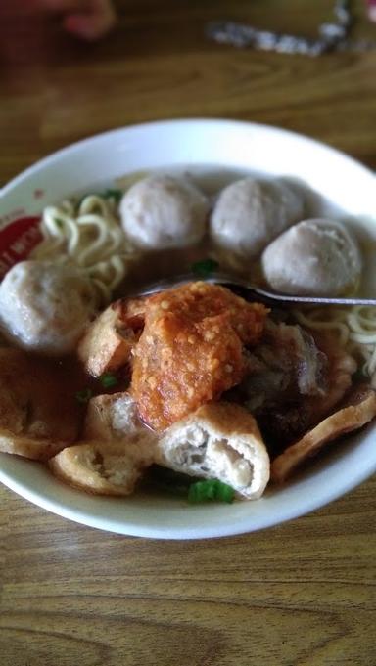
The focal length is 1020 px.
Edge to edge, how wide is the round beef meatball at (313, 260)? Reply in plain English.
roughly 3.9 cm
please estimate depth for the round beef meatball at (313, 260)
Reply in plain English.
It's roughly 39.6 cm from the lens.
